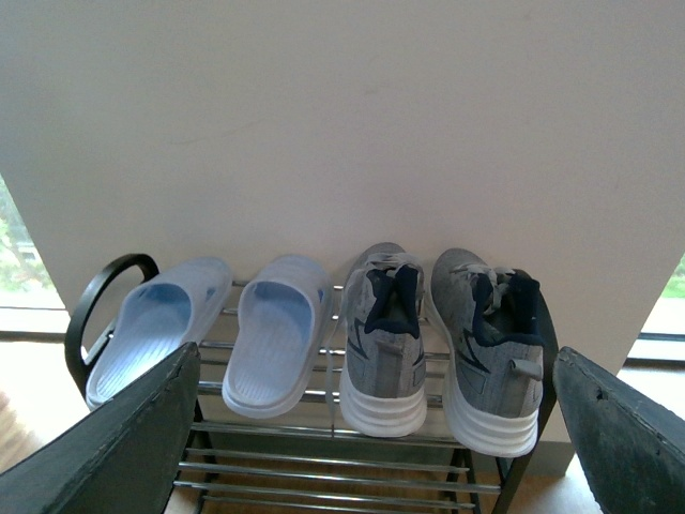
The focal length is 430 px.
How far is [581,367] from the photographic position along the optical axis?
8.9 centimetres

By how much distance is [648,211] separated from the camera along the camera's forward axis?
52.5 cm

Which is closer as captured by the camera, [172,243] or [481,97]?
[481,97]

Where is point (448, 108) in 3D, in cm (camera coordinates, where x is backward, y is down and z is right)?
(-47.8, -17.3, 11.9)

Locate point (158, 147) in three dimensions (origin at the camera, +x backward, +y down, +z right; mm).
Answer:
(-525, -142, -228)

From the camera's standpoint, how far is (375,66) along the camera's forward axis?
46.0cm

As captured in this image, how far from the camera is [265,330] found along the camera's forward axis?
472 millimetres

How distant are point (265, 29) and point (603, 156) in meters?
0.408

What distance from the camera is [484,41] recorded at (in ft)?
1.447

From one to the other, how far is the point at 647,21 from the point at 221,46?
0.441 m

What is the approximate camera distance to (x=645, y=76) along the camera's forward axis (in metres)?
0.450

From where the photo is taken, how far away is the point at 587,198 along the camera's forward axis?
52.2cm

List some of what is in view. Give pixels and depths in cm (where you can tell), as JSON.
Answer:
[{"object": "pale wall", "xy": [343, 119], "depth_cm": 49.2}, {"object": "low shoe rack", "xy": [320, 429]}]

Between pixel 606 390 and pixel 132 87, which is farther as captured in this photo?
pixel 132 87

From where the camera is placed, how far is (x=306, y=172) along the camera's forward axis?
1.730ft

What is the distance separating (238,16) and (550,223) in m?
0.439

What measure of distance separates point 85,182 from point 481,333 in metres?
0.523

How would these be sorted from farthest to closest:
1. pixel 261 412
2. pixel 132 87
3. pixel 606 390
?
pixel 132 87 → pixel 261 412 → pixel 606 390
